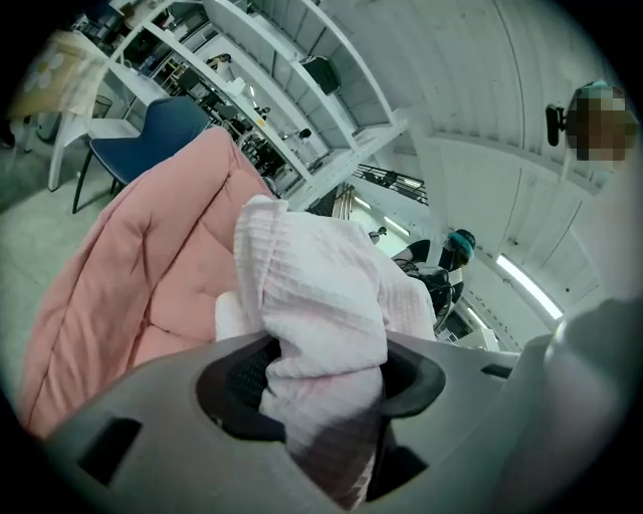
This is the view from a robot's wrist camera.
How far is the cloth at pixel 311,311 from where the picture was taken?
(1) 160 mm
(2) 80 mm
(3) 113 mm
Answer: (2)
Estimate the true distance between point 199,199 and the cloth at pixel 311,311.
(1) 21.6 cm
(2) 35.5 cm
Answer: (2)
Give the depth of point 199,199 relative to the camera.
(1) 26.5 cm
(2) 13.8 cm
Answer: (1)
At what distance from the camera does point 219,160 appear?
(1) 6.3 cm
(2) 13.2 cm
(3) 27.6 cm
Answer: (3)
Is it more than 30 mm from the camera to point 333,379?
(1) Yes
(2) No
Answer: (1)
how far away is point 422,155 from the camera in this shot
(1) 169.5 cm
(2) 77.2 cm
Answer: (1)
